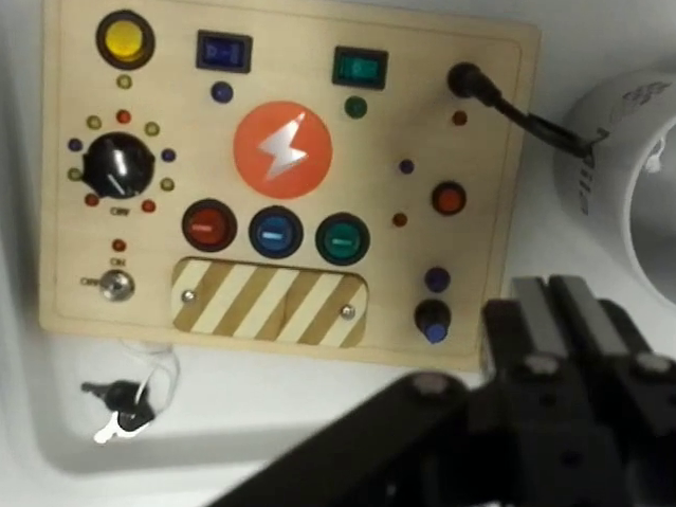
1. distance from the point at x=5, y=23 to the black dial @ x=119, y=164 (cm)? Just the number.
8.1
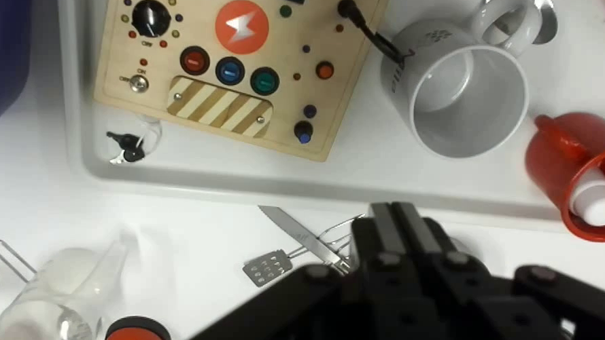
2. distance from the blue button @ x=230, y=71 to the point at x=255, y=226 (cm)? Just the number.
16.1
